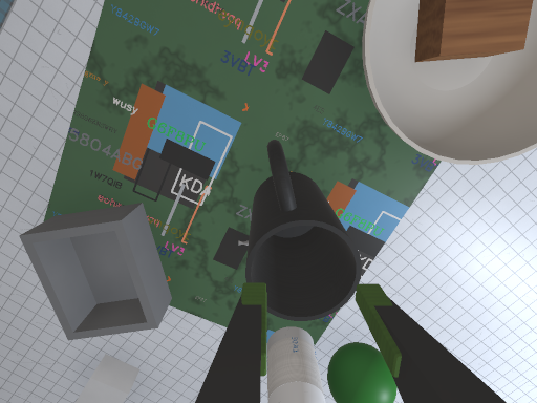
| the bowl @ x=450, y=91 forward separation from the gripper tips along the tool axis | 15.2 centimeters. |
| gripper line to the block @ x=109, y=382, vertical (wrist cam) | Down 19.8 centimeters. |
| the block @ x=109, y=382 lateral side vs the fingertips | Left. |
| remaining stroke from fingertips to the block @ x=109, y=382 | 14.5 centimeters. |
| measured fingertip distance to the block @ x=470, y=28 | 20.0 centimeters. |
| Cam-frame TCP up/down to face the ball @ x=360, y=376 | Down. |
